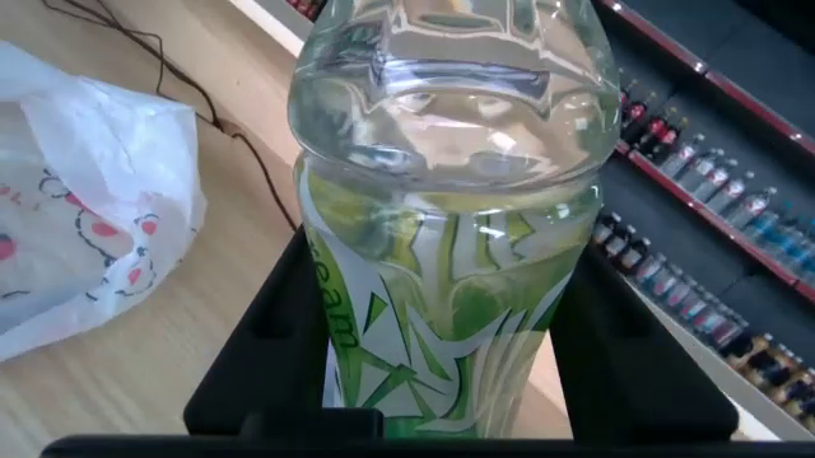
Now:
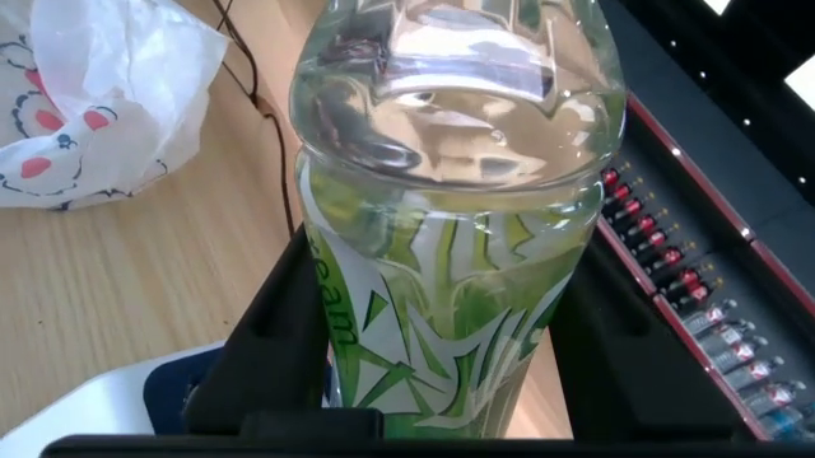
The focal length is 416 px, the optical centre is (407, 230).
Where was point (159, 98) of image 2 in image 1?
[170, 182]
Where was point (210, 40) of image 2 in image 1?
[182, 116]
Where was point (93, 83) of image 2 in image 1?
[114, 186]
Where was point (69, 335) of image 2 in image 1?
[200, 368]
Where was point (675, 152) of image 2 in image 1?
[614, 6]
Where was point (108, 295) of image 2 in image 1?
[206, 335]
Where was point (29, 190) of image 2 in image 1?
[137, 290]
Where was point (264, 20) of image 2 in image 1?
[191, 41]
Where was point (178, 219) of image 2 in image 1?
[218, 261]
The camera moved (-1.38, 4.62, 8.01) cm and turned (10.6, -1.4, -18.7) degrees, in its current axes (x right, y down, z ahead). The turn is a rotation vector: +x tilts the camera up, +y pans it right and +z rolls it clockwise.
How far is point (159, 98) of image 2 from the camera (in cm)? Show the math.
In image 1: (170, 182)
Lens distortion: small
Without the rotation = (170, 182) rotated by (-10.6, 1.4, 18.7) degrees = (202, 189)
Shift in y = 189 − 98 = 91 px
Pixels from centre = 189 − 230 = -41 px
Depth = (focal length × move down − pixels from centre × move ahead) ÷ shift = (416 × 4.62 − (-41) × 8.01) ÷ 91 = (1921.92 − (-328.41)) ÷ 91 = 2250.33 ÷ 91 = 24.7 cm
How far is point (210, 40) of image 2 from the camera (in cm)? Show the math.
In image 1: (182, 116)
Lens distortion: small
Without the rotation = (182, 116) rotated by (-10.6, 1.4, 18.7) degrees = (238, 135)
Shift in y = 135 − 40 = 95 px
Pixels from centre = 135 − 230 = -95 px
Depth = (focal length × move down − pixels from centre × move ahead) ÷ shift = (416 × 4.62 − (-95) × 8.01) ÷ 95 = (1921.92 − (-760.95)) ÷ 95 = 2682.87 ÷ 95 = 28.2 cm
